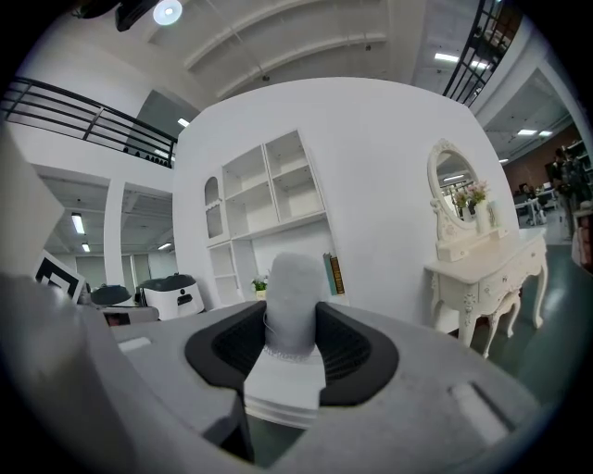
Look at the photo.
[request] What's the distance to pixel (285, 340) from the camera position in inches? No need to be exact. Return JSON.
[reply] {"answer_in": 4}
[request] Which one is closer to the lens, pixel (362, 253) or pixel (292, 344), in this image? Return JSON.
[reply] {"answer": "pixel (292, 344)"}
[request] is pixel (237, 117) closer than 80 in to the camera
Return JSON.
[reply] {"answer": true}
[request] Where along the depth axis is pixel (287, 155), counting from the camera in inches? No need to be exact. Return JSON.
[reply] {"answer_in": 43}
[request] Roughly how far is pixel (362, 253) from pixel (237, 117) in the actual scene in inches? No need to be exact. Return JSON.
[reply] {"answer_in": 76}
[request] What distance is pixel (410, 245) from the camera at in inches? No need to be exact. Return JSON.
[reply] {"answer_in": 31}
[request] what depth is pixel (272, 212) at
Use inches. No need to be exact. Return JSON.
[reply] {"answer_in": 44}
